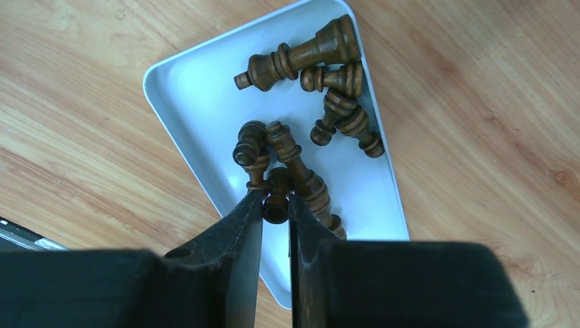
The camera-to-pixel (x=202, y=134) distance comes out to 16.0 cm.
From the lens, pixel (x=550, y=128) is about 14.1 cm away.
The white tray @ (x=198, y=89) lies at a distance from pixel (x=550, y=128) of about 17.3 cm.
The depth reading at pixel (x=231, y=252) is 7.3 cm.
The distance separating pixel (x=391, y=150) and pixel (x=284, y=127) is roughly 5.8 cm.
